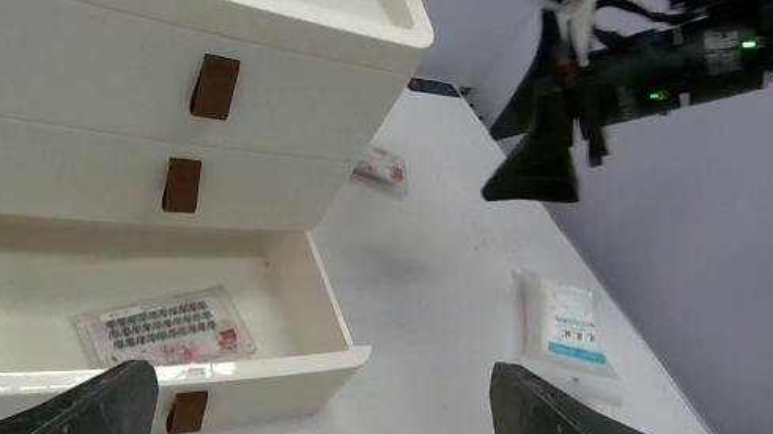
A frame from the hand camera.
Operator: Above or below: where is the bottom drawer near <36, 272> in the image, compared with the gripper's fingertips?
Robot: Above.
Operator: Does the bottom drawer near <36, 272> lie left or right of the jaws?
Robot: Left.
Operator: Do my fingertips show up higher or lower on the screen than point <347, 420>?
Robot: Higher.
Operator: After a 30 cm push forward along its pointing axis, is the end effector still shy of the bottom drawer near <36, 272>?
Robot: No.
